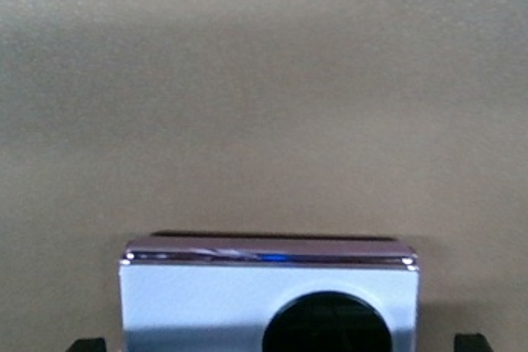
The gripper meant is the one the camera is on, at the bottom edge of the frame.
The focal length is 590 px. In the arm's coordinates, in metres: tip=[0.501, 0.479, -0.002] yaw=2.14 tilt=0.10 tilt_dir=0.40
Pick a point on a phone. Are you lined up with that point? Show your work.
Phone: at (269, 351)
Going straight down, the gripper lands at: (282, 346)
Error right in the picture ≈ -0.001 m
Error up in the picture ≈ 0.011 m
Picture right, in the arm's axes = (cos(yaw), sin(yaw)) = (cos(2.14), sin(2.14)) = (-0.539, 0.842)
Picture up, in the arm's axes = (-sin(yaw), cos(yaw)) = (-0.842, -0.539)
Move = error right * picture right + error up * picture up = -0.001 * (-0.539, 0.842) + 0.011 * (-0.842, -0.539) = (-0.009, -0.007) m
Goal = tip + move = (0.501, 0.479) + (-0.009, -0.007) = (0.492, 0.472) m
Length of the move = sqrt((-0.009)^2 + (-0.007)^2) = 0.011 m
Lined up (within 0.02 m)? 0.011 < 0.02, so yes
